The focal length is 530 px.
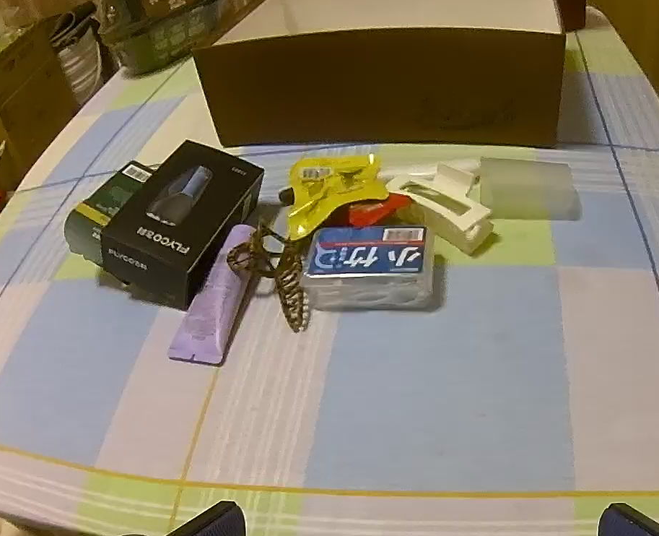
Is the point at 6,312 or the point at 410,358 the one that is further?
the point at 6,312

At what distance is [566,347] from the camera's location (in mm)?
318

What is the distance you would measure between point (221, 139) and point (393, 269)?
11.07 inches

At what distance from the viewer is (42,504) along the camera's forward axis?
0.32 m

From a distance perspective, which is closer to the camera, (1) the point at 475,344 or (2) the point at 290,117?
(1) the point at 475,344

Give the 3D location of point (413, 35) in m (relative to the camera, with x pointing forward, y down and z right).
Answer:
(0.424, -0.200, 0.062)

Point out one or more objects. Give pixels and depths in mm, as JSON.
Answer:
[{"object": "empty box", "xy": [380, 88], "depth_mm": 468}, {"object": "clutter", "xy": [372, 268], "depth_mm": 347}]

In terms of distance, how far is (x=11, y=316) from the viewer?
1.505ft

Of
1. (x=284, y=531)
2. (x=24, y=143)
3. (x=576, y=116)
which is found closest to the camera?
(x=284, y=531)

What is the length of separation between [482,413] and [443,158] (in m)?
0.27

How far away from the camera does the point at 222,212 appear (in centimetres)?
40.5

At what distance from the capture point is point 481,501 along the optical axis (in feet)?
0.87

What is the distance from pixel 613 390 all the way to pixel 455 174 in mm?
199

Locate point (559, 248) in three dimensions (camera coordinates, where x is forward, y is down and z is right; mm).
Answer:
(378, -19, 169)

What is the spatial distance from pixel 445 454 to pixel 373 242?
149mm

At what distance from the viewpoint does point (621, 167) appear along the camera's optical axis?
1.430ft

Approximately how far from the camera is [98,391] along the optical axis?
0.37m

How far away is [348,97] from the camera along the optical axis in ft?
1.58
